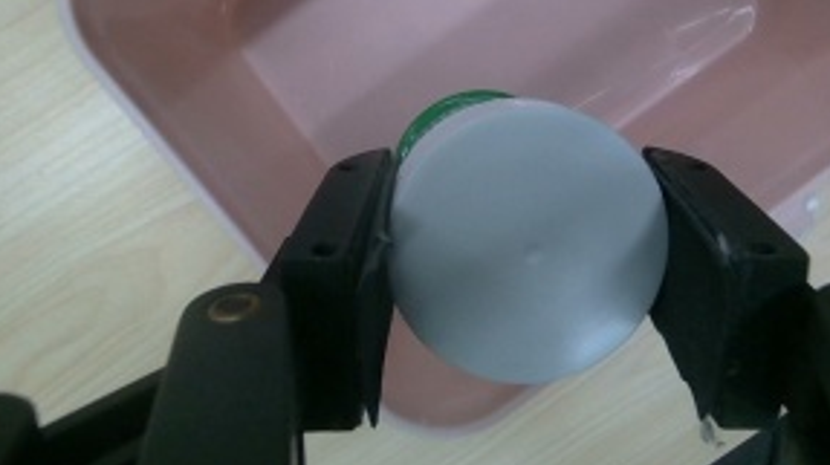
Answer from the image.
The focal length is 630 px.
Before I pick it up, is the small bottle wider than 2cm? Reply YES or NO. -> YES
